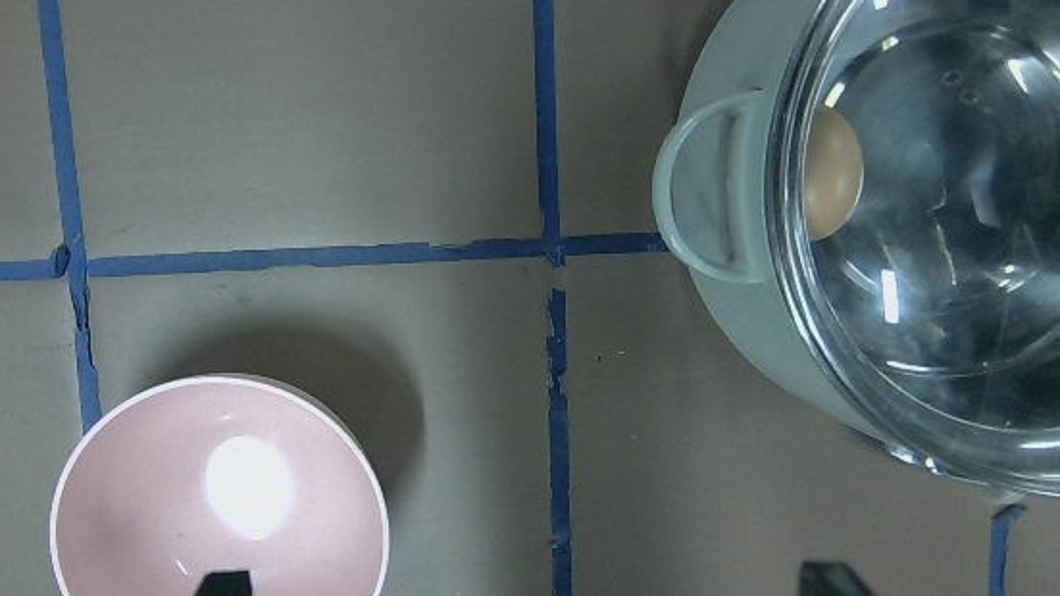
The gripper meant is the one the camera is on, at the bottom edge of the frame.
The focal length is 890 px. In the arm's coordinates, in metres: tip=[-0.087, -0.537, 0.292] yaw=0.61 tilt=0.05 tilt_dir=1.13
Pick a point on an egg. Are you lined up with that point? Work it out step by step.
Egg: pixel (835, 152)
Spot straight below the gripper: (453, 331)
Offset right in the image: about 0.160 m
Offset up in the image: about 0.086 m
Image right, in the arm's axes = (cos(yaw), sin(yaw)) = (cos(0.61), sin(0.61)) = (0.820, 0.573)
Image up, in the arm's axes = (-sin(yaw), cos(yaw)) = (-0.573, 0.820)
Move = offset right * image right + offset up * image up = 0.160 * (0.820, 0.573) + 0.086 * (-0.573, 0.820) = (0.082, 0.162) m
New position = tip + move = (-0.087, -0.537) + (0.082, 0.162) = (-0.005, -0.375) m
Length of the move = sqrt(0.082^2 + 0.162^2) = 0.182 m
Lined up (within 0.02 m)? 0.182 >= 0.02, so no
